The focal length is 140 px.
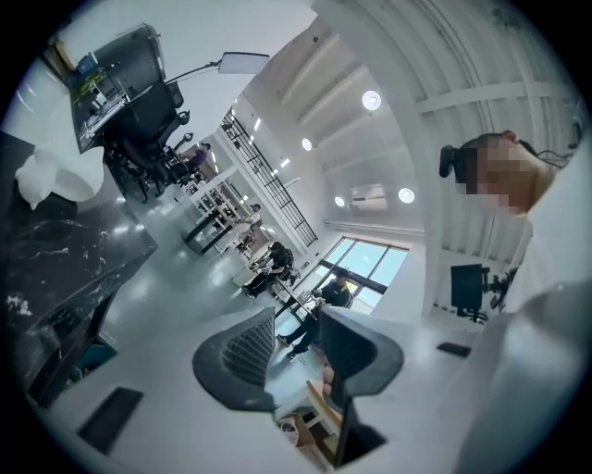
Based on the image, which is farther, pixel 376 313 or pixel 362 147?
pixel 362 147

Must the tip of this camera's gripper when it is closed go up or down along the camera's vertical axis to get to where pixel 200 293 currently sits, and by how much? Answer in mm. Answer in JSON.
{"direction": "down", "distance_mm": 537}

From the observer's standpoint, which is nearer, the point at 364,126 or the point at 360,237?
the point at 364,126

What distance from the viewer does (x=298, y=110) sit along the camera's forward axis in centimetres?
492.8

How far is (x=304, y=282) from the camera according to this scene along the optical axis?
5935mm

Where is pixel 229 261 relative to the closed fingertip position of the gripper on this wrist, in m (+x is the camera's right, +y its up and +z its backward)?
(-1.867, -0.569, -3.494)

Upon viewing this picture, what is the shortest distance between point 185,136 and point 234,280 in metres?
2.79

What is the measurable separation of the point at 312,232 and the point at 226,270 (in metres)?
5.18

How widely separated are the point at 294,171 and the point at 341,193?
8.636 feet

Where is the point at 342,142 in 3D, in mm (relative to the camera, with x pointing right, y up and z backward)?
(1808, 3863, -4749)

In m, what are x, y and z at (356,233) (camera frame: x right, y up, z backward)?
(2.704, 0.241, -6.062)

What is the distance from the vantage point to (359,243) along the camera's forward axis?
5909 mm

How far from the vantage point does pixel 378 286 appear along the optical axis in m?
3.90

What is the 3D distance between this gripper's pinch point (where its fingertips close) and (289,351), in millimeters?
2566

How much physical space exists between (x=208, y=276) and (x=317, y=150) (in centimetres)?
672.6

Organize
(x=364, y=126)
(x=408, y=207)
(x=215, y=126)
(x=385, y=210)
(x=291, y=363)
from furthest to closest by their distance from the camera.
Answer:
1. (x=385, y=210)
2. (x=408, y=207)
3. (x=364, y=126)
4. (x=215, y=126)
5. (x=291, y=363)

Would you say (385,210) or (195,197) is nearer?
(195,197)

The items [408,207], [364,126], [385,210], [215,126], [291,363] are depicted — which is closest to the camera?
[291,363]

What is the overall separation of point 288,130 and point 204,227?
6.25 m

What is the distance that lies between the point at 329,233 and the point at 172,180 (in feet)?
22.07

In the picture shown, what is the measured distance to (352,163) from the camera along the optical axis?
5.12 m

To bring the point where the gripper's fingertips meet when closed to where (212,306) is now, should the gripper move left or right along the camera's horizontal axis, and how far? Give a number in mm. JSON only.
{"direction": "left", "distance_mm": 937}

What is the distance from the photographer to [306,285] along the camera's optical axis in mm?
5754

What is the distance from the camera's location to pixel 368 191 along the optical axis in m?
4.70

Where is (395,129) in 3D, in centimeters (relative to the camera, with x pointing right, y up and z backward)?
(299.1, 335.5, -305.8)

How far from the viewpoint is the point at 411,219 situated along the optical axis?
14.446 ft

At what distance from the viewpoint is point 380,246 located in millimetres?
5037
